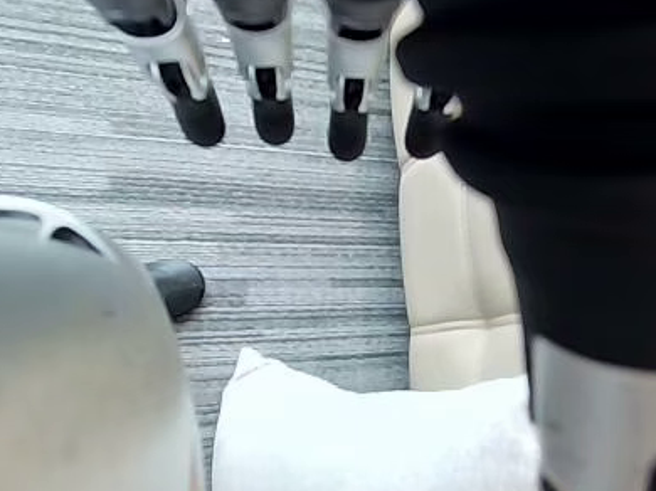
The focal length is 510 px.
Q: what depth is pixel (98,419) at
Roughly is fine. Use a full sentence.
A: The distance between the lens and pixel (98,419) is 14 cm.
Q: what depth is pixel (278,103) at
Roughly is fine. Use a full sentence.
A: The distance between the lens and pixel (278,103) is 17 cm.
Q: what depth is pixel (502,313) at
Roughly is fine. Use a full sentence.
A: The distance between the lens and pixel (502,313) is 42 cm.
